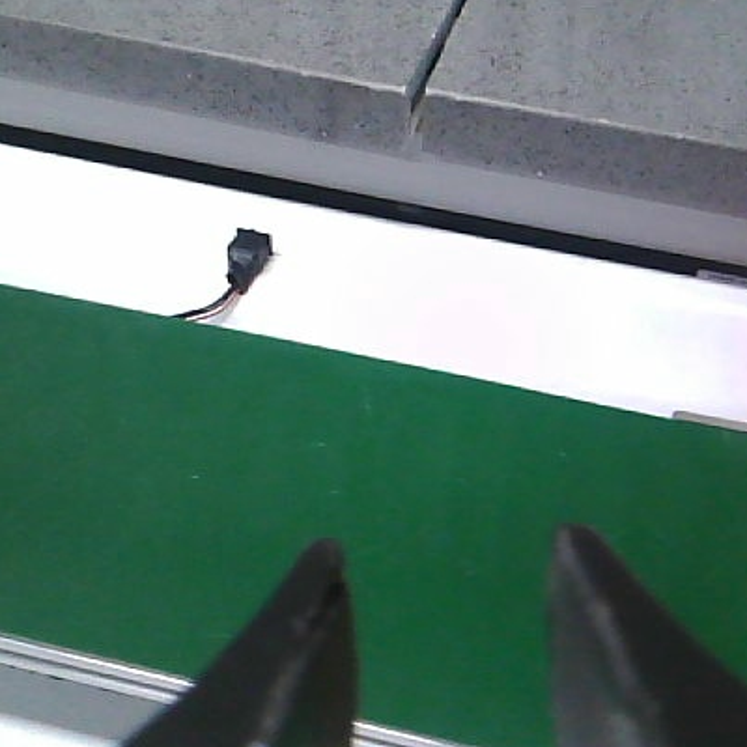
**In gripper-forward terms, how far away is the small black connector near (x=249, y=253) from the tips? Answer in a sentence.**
The gripper's remaining advance to be level with the small black connector near (x=249, y=253) is 16.1 in.

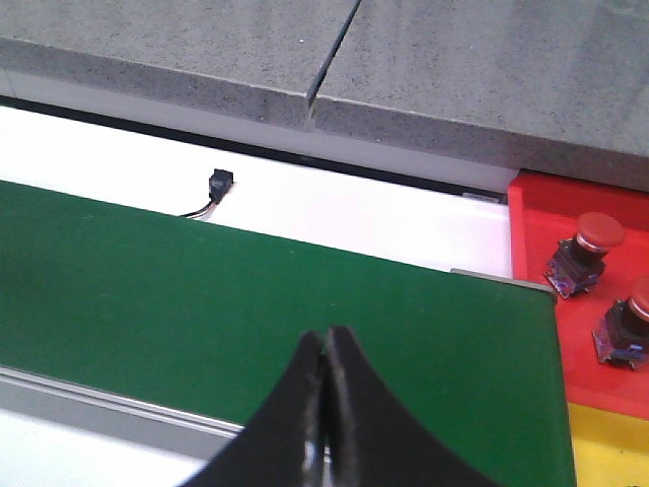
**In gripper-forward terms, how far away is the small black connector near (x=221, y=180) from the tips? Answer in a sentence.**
The gripper's remaining advance to be level with the small black connector near (x=221, y=180) is 16.0 in.

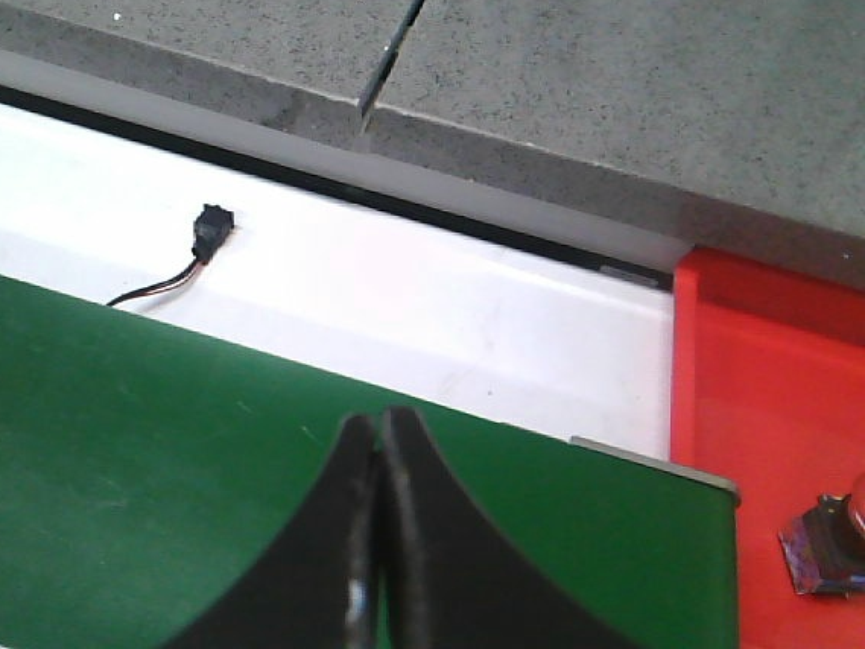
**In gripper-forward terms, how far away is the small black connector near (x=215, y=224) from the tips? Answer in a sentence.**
The gripper's remaining advance to be level with the small black connector near (x=215, y=224) is 14.5 in.

